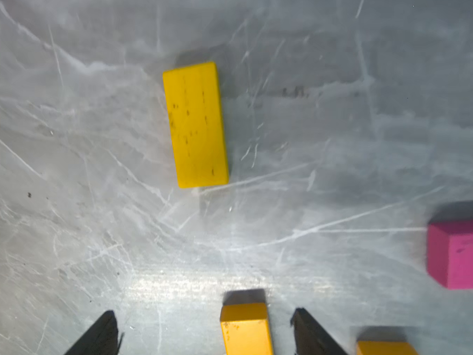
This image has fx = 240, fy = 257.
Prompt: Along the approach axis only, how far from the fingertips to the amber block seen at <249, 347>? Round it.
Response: Close to 3 cm.

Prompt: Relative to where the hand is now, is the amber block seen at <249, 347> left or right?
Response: I'd say right.

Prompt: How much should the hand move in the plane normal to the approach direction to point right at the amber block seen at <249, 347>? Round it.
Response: It's 3 cm right and 6 cm down in the gripper's frame.

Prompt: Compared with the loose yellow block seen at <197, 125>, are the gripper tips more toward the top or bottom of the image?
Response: The gripper tips are closer to the bottom edge than the loose yellow block seen at <197, 125>.

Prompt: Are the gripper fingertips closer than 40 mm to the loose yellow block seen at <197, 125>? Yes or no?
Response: no

